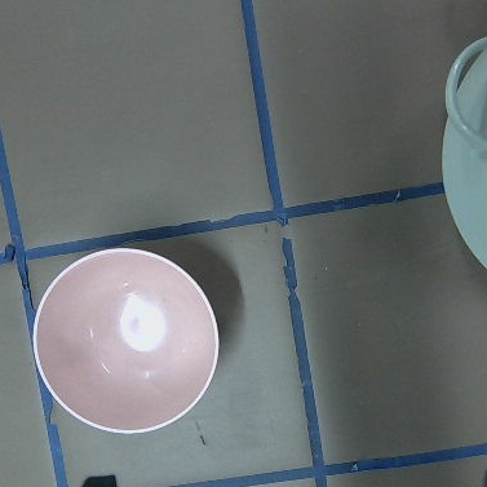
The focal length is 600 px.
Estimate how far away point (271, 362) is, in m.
0.542
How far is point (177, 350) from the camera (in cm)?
53.1
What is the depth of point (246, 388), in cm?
54.5
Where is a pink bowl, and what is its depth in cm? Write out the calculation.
Location: (124, 323)
Edges: (125, 248), (125, 432)
Size in pixels = 432 - 248 = 184 px
Actual size ≈ 14.9 cm
Depth = focal length × actual size / size in pixels = 600 × 14.9 / 184 = 48.6 cm
